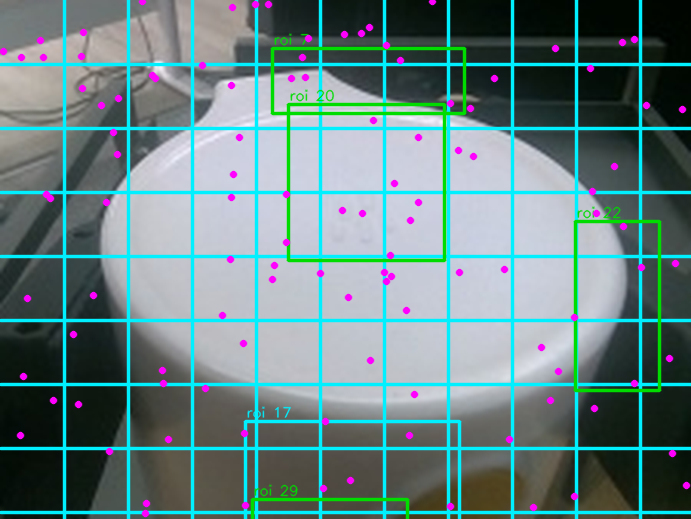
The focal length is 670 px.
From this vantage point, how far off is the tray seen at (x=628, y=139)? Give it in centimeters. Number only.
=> 38.4
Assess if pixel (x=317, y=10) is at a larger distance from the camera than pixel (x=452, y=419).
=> Yes
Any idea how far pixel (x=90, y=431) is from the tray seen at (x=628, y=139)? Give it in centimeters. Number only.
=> 37.0
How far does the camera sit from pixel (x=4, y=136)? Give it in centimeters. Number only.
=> 205.3
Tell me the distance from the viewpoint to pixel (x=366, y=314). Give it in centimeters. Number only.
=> 6.5
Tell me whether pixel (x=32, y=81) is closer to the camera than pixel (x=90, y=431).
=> No
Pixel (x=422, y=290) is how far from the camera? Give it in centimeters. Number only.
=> 6.8
